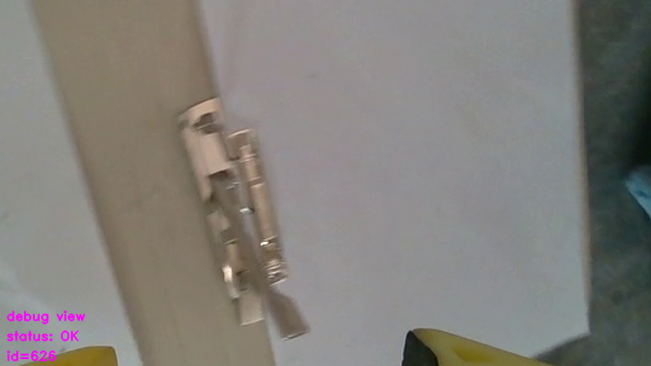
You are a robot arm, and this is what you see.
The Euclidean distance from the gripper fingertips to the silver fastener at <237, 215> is 4.8 inches.
